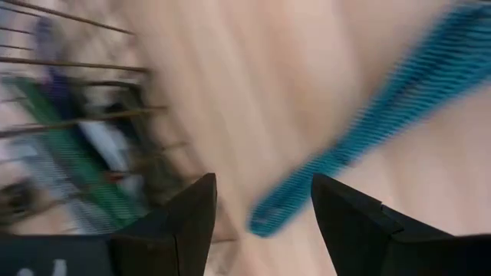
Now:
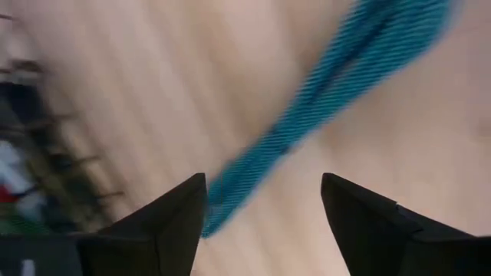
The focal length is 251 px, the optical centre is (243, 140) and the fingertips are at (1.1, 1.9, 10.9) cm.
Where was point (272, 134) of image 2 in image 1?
[335, 148]
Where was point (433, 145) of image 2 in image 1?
out of view
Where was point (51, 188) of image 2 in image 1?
[145, 169]
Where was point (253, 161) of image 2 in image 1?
[314, 171]
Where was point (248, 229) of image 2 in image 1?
[303, 232]
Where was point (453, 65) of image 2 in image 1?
out of view
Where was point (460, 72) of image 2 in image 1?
out of view
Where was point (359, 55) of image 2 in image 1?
[420, 82]
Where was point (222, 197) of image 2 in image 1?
[281, 202]
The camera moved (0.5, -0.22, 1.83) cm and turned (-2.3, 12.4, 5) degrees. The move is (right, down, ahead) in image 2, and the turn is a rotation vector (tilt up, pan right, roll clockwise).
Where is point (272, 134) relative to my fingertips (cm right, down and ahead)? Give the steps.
In image 1: (335, 148)
Lens distortion: small
With the camera's turn undone = (335, 148) rotated by (2.3, -12.4, -5) degrees = (277, 132)
Disparity in x = 277 - 272 = 5 px, too small to triangulate
Depth ~ 12.6 cm
Right of the camera = (x - centre x) * depth / focal length = (272 - 243) * 12.6 / 251 = 1.5 cm
Down from the camera = (y - centre y) * depth / focal length = (134 - 140) * 12.6 / 251 = -0.3 cm
From the fingertips = (right, down, depth) - fingertips = (1.5, -0.3, 12.6) - (1.1, 1.9, 10.9) = (0.4, -2.2, 1.7) cm
Between the fingers? no
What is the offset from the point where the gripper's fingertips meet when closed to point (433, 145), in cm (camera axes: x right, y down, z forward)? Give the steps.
In image 1: out of view, so can't triangulate
Depth ~ 11.4 cm
Right of the camera = (x - centre x) * depth / focal length = (433 - 243) * 11.4 / 251 = 8.6 cm
Down from the camera = (y - centre y) * depth / focal length = (145 - 140) * 11.4 / 251 = 0.2 cm
From the fingertips = (right, down, depth) - fingertips = (8.6, 0.2, 11.4) - (1.1, 1.9, 10.9) = (7.5, -1.7, 0.5) cm
Between the fingers? no
